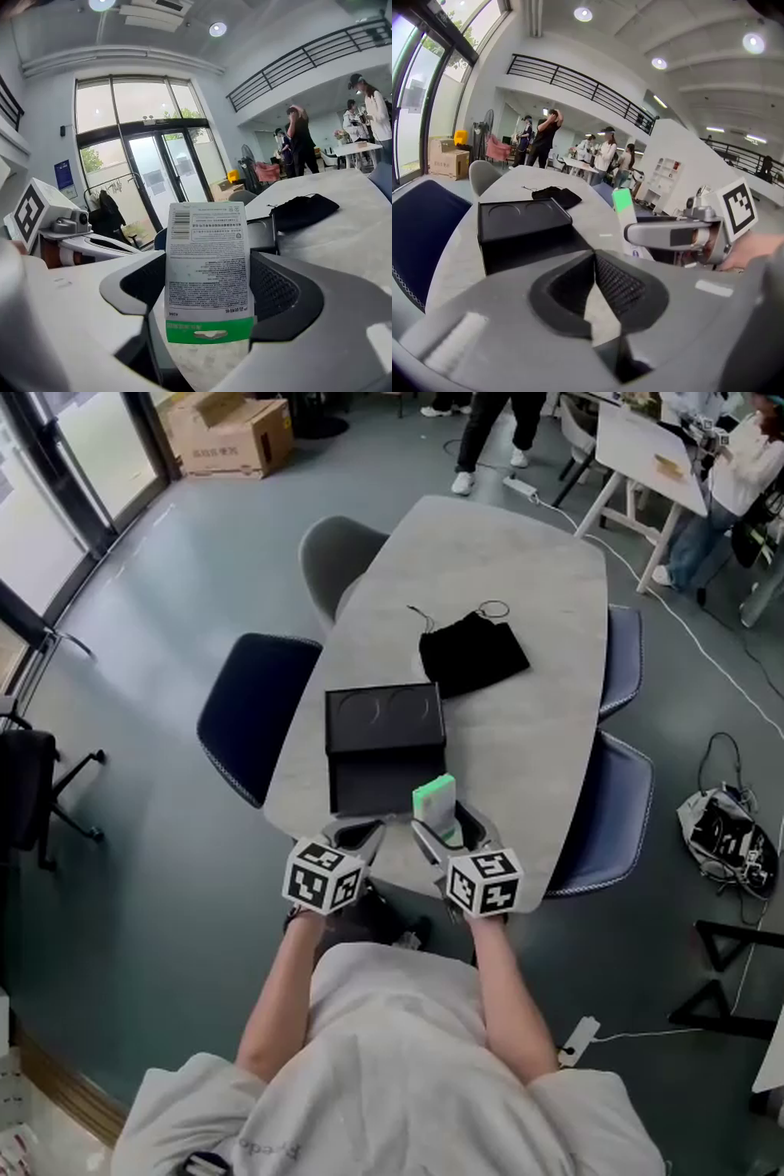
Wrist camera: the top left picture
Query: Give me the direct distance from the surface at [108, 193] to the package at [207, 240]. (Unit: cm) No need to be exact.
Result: 250 centimetres
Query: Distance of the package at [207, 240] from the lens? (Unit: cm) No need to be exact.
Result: 9 centimetres
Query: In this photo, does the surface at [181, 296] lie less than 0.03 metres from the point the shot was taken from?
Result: no
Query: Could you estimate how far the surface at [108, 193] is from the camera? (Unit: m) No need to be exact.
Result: 2.00 metres
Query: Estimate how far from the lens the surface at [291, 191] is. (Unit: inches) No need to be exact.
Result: 22 inches
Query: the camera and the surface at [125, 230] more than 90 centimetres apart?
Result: yes
